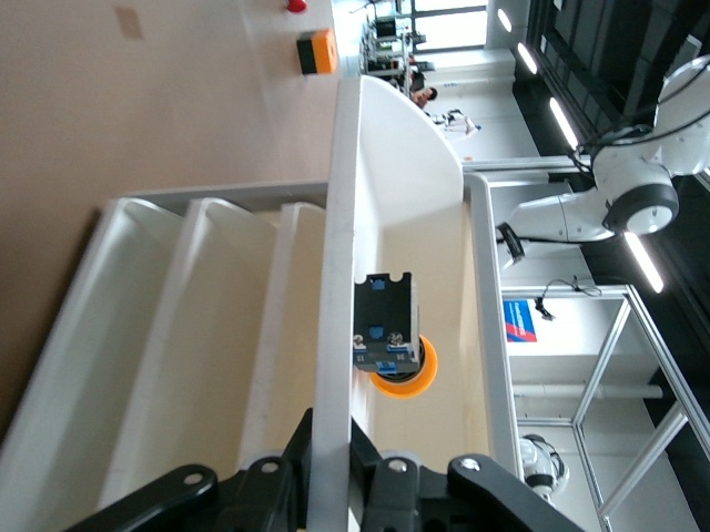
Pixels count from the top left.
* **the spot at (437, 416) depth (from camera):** 270 millimetres
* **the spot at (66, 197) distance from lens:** 296 millimetres
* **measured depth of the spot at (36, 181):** 273 millimetres
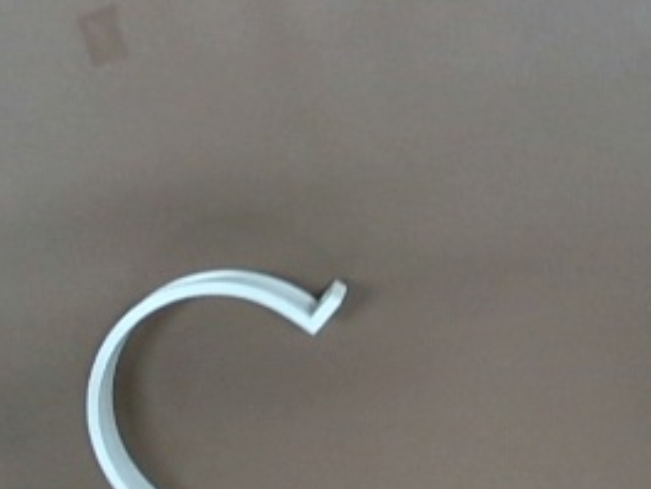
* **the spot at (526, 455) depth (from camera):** 546 millimetres
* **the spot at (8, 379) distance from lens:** 568 millimetres
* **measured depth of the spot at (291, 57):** 512 millimetres
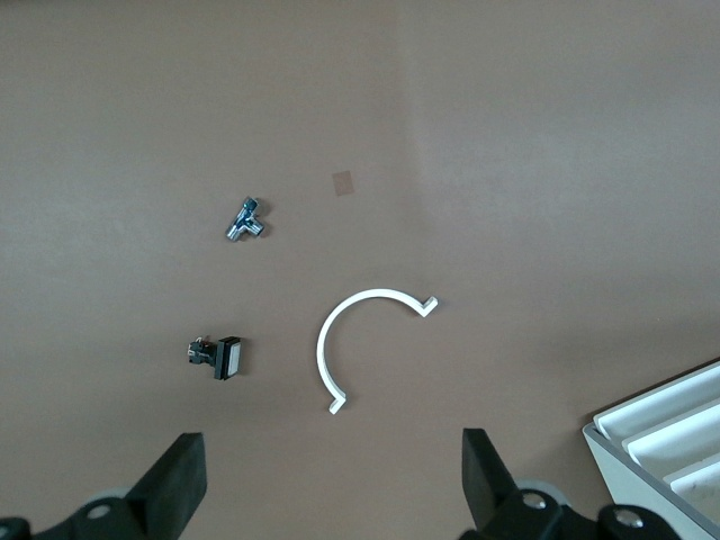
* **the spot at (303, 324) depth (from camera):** 570 millimetres
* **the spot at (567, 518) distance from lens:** 102 millimetres
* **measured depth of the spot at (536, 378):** 578 millimetres
